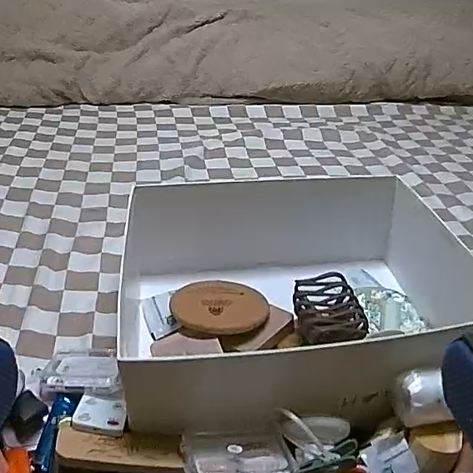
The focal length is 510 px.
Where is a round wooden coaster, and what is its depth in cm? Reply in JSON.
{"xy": [213, 308], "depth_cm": 47.4}
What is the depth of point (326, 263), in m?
0.602
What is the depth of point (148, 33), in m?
1.124
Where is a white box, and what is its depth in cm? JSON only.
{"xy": [264, 233], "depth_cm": 57.5}
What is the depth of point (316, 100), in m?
1.125
